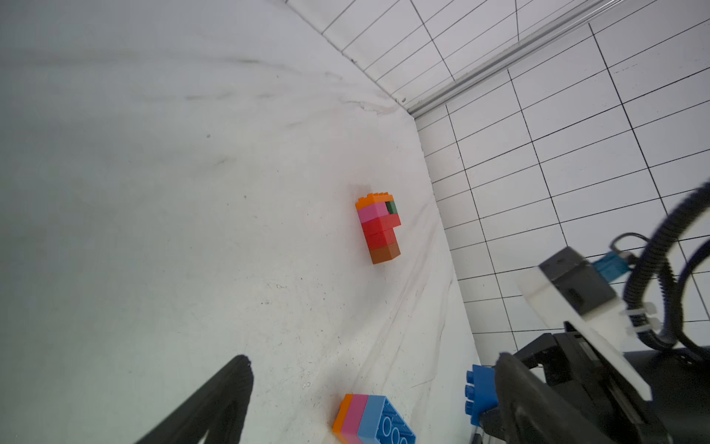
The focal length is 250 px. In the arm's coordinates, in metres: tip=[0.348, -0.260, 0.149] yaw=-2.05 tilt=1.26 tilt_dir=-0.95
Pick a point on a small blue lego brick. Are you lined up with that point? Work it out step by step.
Small blue lego brick: at (479, 392)
Going straight down, the gripper lands at: (201, 372)
Gap right in the picture ~ 0.167 m
Gap up in the picture ~ -0.011 m
Picture right, in the arm's axes = (cos(yaw), sin(yaw)) = (cos(-2.05), sin(-2.05)) = (-0.461, -0.887)
Picture up, in the arm's axes = (-sin(yaw), cos(yaw)) = (0.887, -0.461)
Move = gap right * picture right + gap up * picture up = 0.167 * (-0.461, -0.887) + (-0.011) * (0.887, -0.461) = (-0.087, -0.143) m
New position = tip + move = (0.348, -0.260) + (-0.087, -0.143) = (0.261, -0.403) m
Distance to move = sqrt((-0.087)**2 + (-0.143)**2) = 0.167 m
Lined up (within 0.02 m)? 0.167 >= 0.02, so no
